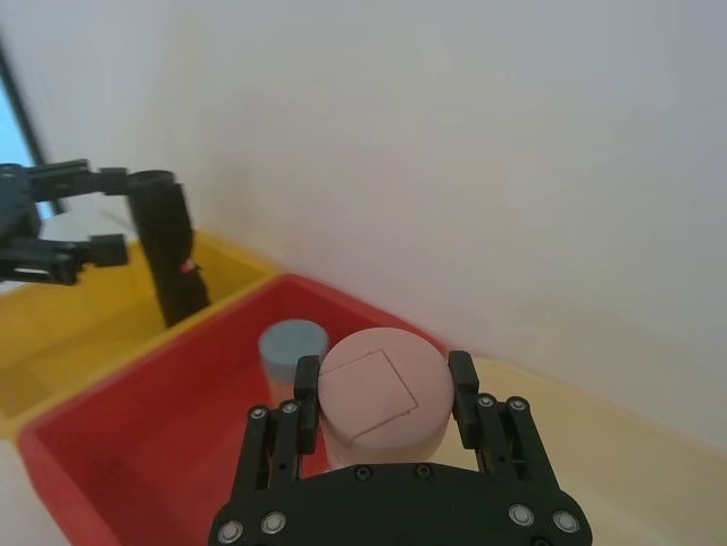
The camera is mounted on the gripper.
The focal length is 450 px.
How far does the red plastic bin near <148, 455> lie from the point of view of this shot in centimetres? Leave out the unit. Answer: 34.2
